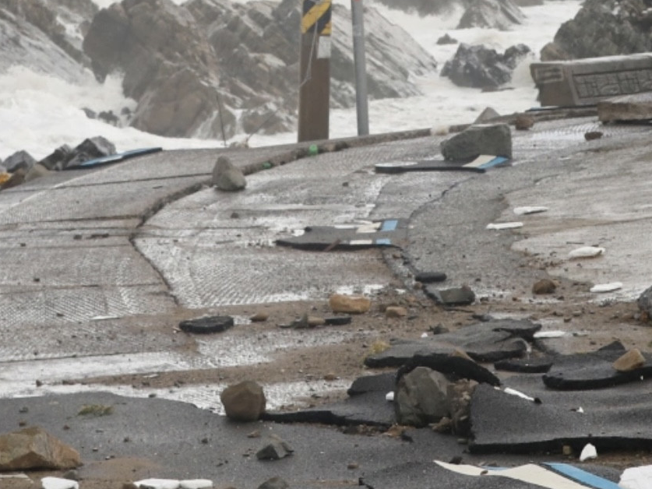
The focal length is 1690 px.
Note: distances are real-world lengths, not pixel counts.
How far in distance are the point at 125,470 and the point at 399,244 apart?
5.96 meters

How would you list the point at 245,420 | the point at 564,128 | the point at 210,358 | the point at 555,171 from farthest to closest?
the point at 564,128 → the point at 555,171 → the point at 210,358 → the point at 245,420

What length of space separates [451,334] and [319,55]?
10826 mm

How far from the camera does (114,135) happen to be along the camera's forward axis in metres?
29.3

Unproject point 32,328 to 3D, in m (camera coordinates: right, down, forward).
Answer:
(-1.88, 0.54, 10.95)

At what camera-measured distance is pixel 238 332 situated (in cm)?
1066

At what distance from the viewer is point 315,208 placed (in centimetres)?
1525

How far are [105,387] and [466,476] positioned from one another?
3042mm

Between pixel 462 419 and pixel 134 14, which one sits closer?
pixel 462 419

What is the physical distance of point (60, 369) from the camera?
32.4 ft

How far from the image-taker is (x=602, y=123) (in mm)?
19650

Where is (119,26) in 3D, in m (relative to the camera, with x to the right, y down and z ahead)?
(-4.86, -5.14, 39.85)

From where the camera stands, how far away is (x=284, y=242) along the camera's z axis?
535 inches

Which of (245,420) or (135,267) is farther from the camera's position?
(135,267)

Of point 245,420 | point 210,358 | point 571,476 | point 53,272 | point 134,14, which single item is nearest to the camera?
point 571,476

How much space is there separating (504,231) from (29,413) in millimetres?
5868

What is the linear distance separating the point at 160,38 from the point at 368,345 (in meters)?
29.8

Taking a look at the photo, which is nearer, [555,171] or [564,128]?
[555,171]

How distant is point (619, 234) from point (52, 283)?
14.0 feet

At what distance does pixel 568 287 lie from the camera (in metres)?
11.3

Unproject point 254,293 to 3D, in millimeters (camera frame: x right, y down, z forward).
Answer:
(-499, 338, 11866)

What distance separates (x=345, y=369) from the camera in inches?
374

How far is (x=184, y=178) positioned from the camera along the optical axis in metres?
16.9
